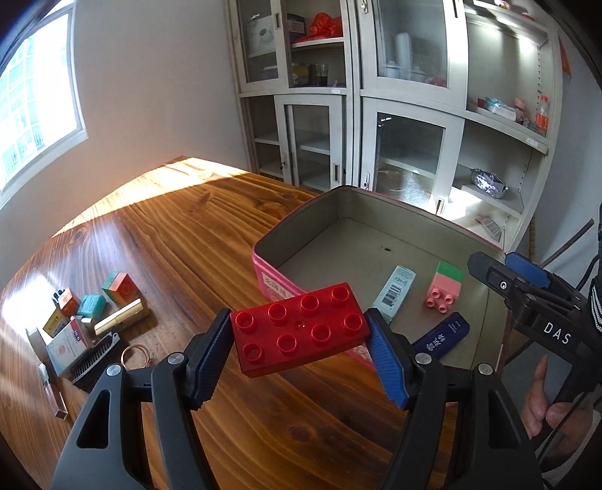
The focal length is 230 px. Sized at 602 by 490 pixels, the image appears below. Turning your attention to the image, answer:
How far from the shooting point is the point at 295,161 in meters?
1.301

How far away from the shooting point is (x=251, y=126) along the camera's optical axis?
4.556 ft

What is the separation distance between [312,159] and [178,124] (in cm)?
82.2

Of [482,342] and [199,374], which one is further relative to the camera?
[482,342]

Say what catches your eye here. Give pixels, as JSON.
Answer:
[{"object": "grey glass-door cabinet", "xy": [376, 113]}]

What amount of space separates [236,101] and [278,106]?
1.239ft

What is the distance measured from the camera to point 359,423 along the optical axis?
143mm

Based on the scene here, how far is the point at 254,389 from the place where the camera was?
172 millimetres

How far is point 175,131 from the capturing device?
1.066 metres

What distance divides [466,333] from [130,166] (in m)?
1.425

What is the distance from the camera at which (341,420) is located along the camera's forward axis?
0.147m

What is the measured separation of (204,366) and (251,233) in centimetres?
27.3

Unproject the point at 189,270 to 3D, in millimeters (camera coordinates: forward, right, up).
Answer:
(284, -144, -24)

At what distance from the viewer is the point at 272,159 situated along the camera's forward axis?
5.290 ft

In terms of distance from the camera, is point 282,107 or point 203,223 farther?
point 282,107

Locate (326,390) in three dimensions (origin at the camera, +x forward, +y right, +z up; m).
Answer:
(0.169, 0.024, -0.116)

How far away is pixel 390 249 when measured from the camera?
11.23 inches

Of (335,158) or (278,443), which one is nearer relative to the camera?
(278,443)
